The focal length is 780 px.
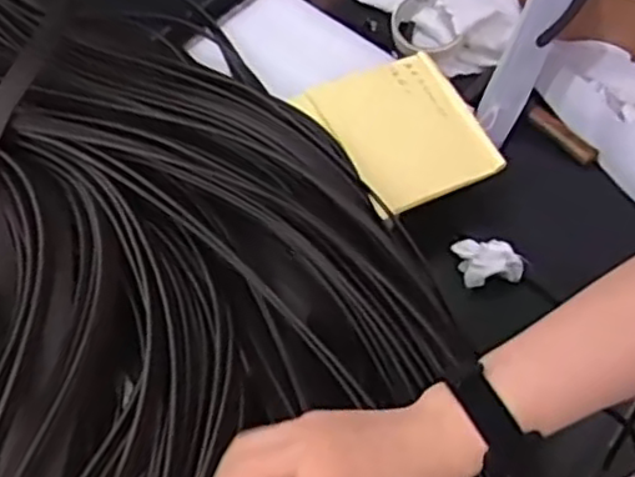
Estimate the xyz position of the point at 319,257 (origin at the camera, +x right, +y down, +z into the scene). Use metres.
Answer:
(0.002, 0.014, 0.593)

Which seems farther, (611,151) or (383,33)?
(383,33)

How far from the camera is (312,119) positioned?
2.292 ft

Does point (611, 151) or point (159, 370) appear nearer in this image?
point (159, 370)

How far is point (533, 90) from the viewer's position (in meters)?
0.795

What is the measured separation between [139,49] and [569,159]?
1.405 ft

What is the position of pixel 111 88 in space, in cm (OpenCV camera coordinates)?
(-17.7, -13.0, 67.2)

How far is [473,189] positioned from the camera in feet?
2.331

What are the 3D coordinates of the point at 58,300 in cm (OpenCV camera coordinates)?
(-19.4, 4.6, 59.2)

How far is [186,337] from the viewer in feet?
1.915

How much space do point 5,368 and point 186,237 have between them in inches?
6.34

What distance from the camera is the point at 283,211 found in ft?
1.977

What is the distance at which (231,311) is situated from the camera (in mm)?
602

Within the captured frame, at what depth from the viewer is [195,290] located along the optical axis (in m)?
0.593

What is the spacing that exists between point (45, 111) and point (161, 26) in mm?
151

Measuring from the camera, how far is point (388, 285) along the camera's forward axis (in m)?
0.583

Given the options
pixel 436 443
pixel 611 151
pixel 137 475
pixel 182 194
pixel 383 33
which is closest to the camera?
pixel 436 443

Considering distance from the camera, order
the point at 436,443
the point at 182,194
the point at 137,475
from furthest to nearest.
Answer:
1. the point at 182,194
2. the point at 137,475
3. the point at 436,443

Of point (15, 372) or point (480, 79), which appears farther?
point (480, 79)

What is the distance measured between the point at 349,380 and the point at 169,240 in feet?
0.562

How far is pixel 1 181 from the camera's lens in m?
0.587

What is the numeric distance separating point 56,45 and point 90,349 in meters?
0.299

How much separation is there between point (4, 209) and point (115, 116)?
11.8cm
